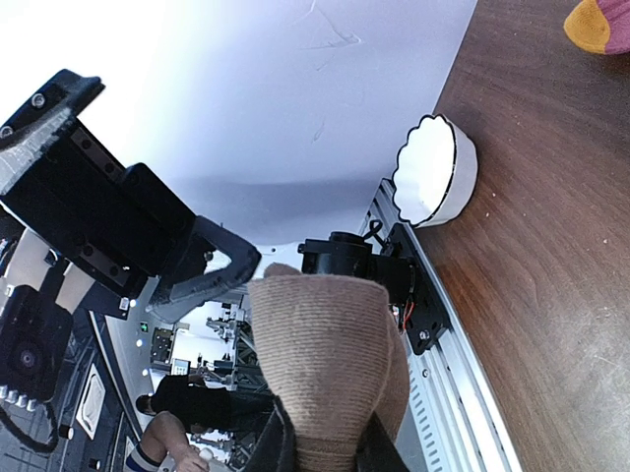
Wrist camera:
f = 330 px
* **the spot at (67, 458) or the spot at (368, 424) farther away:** The spot at (67, 458)
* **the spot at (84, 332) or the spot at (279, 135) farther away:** The spot at (84, 332)
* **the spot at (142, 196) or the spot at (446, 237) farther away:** The spot at (446, 237)
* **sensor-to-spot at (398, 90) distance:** 19.4 inches
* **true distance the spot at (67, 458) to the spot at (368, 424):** 192.4 inches
